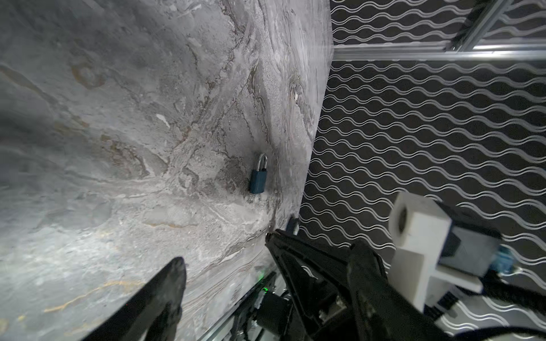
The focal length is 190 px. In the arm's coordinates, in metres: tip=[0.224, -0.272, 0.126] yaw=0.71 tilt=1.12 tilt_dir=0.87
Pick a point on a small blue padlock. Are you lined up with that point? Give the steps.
Small blue padlock: at (258, 176)
Spot straight below the gripper: (127, 210)
Offset right in the picture ≈ 0.181 m
Offset up in the picture ≈ -0.043 m (as if seen from straight overhead; perspective puts the point's pixel above the landing spot)
Picture right, in the arm's axes = (cos(yaw), sin(yaw)) = (cos(0.71), sin(0.71)) = (0.758, 0.652)
Picture up, in the arm's axes = (-sin(yaw), cos(yaw)) = (-0.652, 0.758)
Move = offset right × picture right + offset up × picture up = 0.181 × (0.758, 0.652) + (-0.043) × (-0.652, 0.758) = (0.165, 0.085) m
New position = tip + move = (0.224, -0.272) + (0.165, 0.085) = (0.389, -0.187) m
Distance to move = √(0.165² + 0.085²) = 0.186 m
Lined up (within 0.02 m)? 0.186 ≥ 0.02, so no
